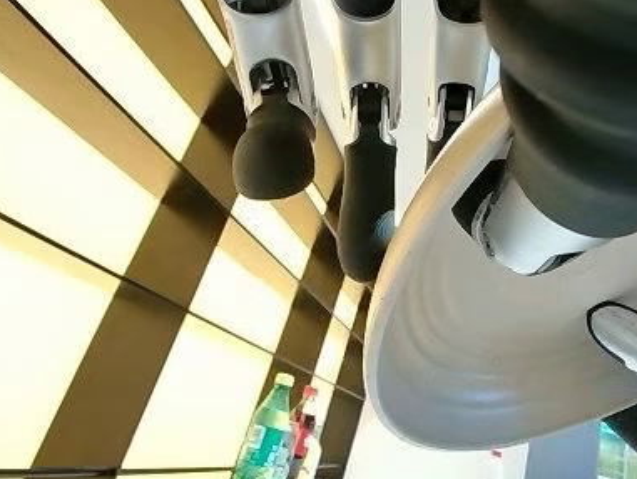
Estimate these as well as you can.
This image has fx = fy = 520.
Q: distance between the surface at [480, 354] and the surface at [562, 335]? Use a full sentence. The actual distance between the surface at [480, 354] and the surface at [562, 335] is close to 1.8 in.
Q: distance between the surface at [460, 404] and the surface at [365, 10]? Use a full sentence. The actual distance between the surface at [460, 404] and the surface at [365, 10] is close to 5.8 in.
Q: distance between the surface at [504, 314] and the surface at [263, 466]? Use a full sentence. The actual distance between the surface at [504, 314] and the surface at [263, 466] is close to 30.5 in.
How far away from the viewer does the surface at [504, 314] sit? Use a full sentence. The surface at [504, 314] appears at a camera distance of 7.5 in.
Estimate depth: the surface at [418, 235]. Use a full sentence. Measured from the camera, the surface at [418, 235] is 4.2 in away.
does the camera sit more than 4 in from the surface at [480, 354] Yep.
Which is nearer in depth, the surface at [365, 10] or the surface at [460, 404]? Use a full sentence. Weighing the surface at [365, 10] against the surface at [460, 404] for camera distance, the nearer is the surface at [365, 10].
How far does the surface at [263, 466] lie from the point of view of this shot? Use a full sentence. The camera is separated from the surface at [263, 466] by 34.3 in.
